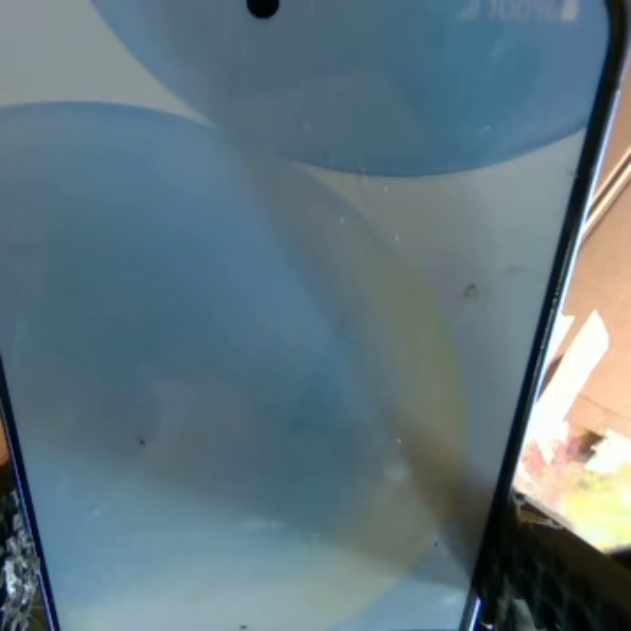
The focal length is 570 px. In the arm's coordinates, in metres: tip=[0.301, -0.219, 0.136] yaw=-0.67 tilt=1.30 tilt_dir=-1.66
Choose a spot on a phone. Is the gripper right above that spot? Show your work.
Phone: at (272, 181)
Going straight down, the gripper lands at: (262, 517)
Gap right in the picture ≈ 0.039 m
Gap up in the picture ≈ 0.038 m
Picture right, in the arm's axes = (cos(yaw), sin(yaw)) = (cos(-0.67), sin(-0.67)) = (0.784, -0.621)
Picture up, in the arm's axes = (-sin(yaw), cos(yaw)) = (0.621, 0.784)
Move = gap right × picture right + gap up × picture up = 0.039 × (0.784, -0.621) + 0.038 × (0.621, 0.784) = (0.054, 0.006) m
Target = tip + move = (0.301, -0.219) + (0.054, 0.006) = (0.355, -0.213) m
Length of the move = √(0.054² + 0.006²) = 0.054 m
Lined up (within 0.02 m)? 0.054 ≥ 0.02, so no
